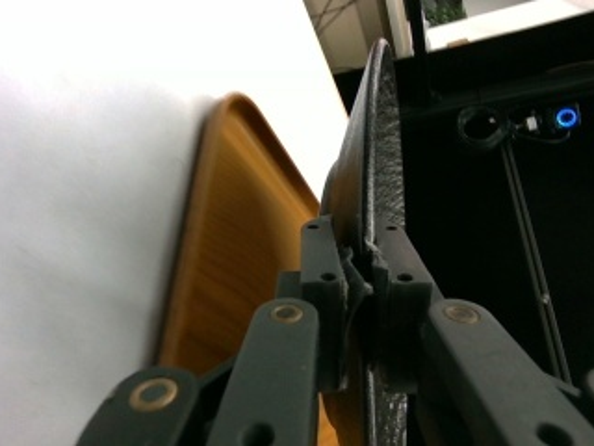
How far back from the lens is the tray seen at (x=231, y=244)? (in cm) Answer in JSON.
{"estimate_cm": 20.9}
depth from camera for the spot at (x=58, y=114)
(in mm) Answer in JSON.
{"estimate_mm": 130}
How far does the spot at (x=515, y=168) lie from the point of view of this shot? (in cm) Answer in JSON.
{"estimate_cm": 121.0}
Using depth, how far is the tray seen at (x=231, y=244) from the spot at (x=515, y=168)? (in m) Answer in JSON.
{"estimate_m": 1.240}
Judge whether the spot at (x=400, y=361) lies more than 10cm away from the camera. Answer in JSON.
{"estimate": false}
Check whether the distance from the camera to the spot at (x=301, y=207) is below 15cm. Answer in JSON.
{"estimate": false}
